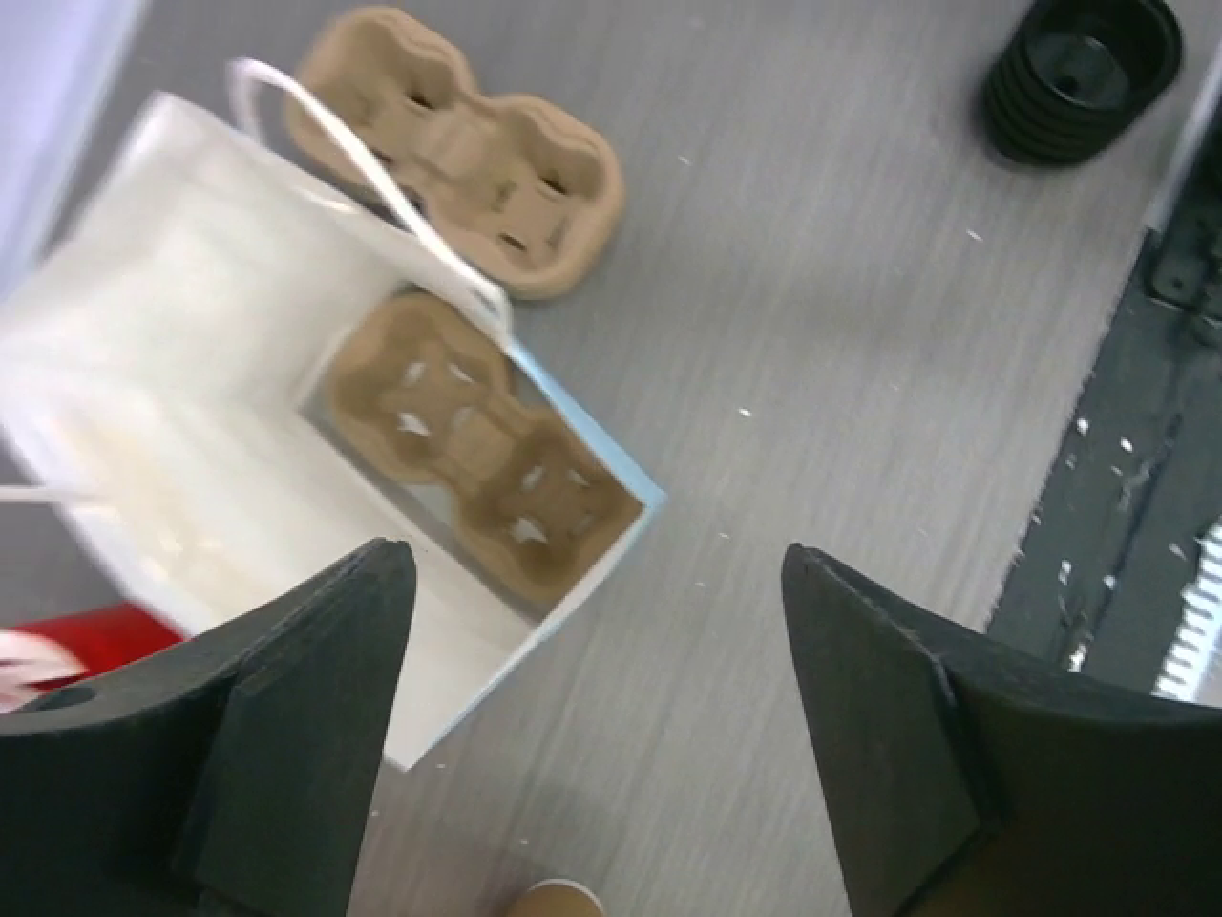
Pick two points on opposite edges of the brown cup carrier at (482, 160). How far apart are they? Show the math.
Physical size: about 22.0 cm
Endpoints: (318, 43), (602, 246)
Size in pixels = sqrt((602 - 318)^2 + (246 - 43)^2) = 349 px
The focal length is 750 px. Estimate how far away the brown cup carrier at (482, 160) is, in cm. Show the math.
Depth = focal length * physical size / size in pixels = 750 * 22.0 / 349 = 47.3 cm
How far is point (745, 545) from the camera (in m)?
0.486
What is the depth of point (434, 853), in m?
0.493
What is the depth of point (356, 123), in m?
0.492
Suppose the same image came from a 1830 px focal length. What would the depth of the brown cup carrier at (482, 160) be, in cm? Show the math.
Depth = focal length * physical size / size in pixels = 1830 * 22.0 / 349 = 115.4 cm
